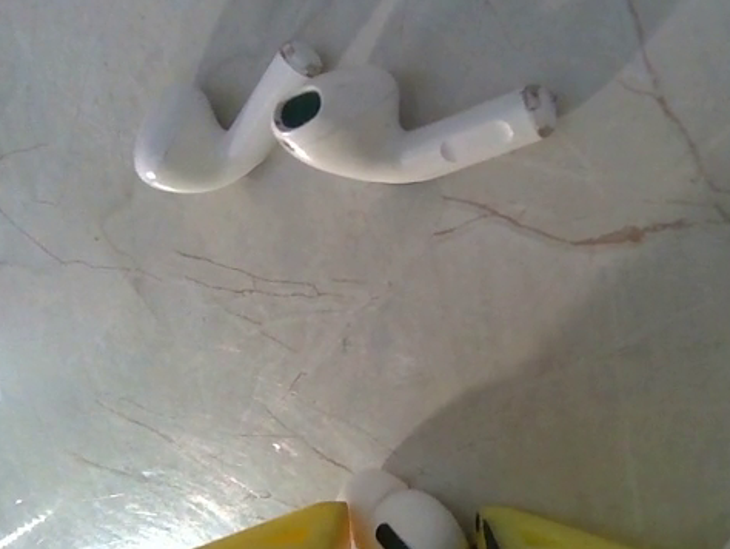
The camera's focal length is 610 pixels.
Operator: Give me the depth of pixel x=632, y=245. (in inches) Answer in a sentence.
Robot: The distance from the camera to pixel x=632, y=245 is 2.7 inches.
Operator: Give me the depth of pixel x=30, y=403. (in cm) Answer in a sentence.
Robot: In camera coordinates, pixel x=30, y=403 has a depth of 15.3 centimeters.
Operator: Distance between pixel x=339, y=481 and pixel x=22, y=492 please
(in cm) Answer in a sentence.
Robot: The 3D distance between pixel x=339, y=481 and pixel x=22, y=492 comes to 11.3 centimeters.
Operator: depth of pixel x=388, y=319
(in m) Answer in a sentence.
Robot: The range from the camera to pixel x=388, y=319 is 0.089 meters.
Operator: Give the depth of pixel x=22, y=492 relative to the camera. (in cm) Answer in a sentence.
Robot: In camera coordinates, pixel x=22, y=492 has a depth of 16.8 centimeters.
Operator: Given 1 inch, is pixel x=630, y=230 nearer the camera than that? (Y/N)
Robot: N.
